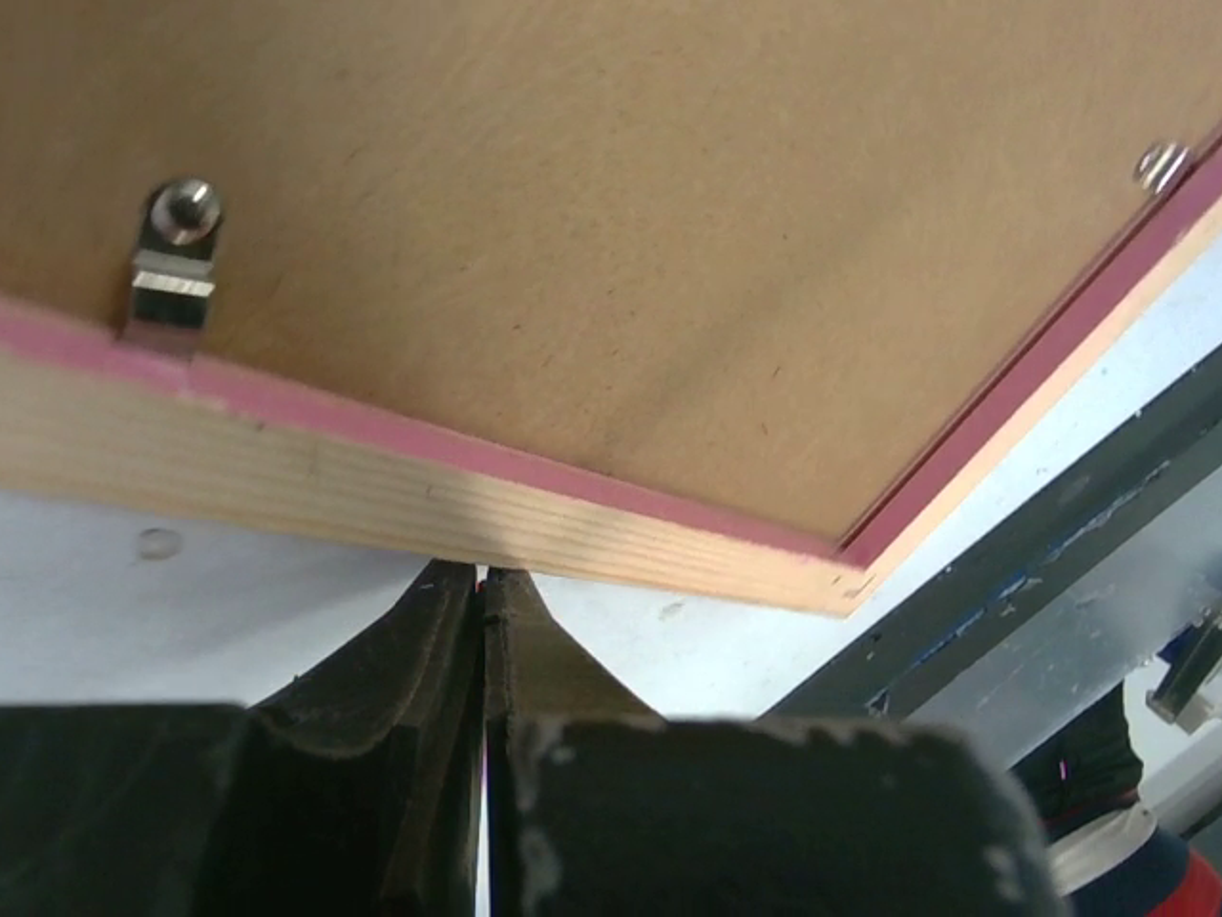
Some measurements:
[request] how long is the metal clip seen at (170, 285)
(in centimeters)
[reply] 2.0
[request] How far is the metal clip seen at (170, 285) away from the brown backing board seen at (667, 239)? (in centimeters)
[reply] 7.2
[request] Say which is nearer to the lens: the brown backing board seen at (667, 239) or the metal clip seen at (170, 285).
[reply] metal clip
